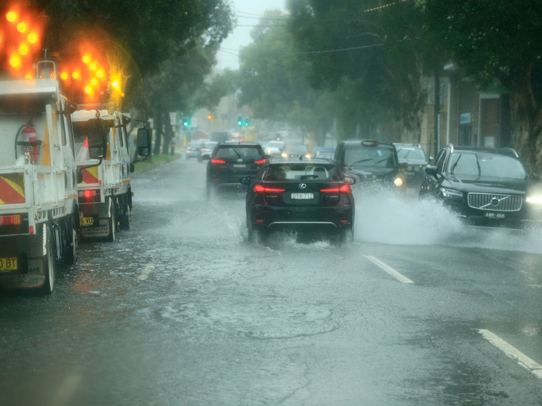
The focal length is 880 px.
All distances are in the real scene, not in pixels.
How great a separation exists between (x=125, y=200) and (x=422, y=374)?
40.9 ft

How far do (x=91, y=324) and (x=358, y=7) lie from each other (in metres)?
40.2

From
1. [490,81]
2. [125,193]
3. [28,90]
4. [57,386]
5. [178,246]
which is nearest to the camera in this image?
[57,386]

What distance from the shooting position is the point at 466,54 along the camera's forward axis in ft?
75.9

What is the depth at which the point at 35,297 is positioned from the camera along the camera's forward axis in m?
9.93

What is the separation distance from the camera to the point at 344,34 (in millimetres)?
46729

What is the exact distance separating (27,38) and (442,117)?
5074 centimetres

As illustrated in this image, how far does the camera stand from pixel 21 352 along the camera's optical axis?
23.7ft

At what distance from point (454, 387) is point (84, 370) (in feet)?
8.95

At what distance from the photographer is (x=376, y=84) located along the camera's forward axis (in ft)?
165

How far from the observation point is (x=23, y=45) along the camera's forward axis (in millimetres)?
10827

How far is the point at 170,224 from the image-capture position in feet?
63.8

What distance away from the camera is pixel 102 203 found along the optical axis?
15592mm

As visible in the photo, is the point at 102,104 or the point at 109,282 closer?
the point at 109,282

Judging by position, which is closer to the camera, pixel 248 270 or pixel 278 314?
pixel 278 314

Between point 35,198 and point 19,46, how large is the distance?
101 inches

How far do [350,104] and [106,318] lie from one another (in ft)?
175

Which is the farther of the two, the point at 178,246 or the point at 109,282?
the point at 178,246

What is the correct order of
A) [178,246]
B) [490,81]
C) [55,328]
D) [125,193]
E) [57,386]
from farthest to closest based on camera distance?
1. [490,81]
2. [125,193]
3. [178,246]
4. [55,328]
5. [57,386]

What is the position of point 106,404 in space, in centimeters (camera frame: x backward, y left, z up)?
(-570, 106, -130)

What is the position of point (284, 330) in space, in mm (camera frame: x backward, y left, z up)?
(-8023, -120, -1167)

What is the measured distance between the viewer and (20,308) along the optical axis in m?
9.26

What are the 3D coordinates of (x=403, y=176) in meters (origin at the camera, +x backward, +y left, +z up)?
(-24.34, -3.66, 0.73)
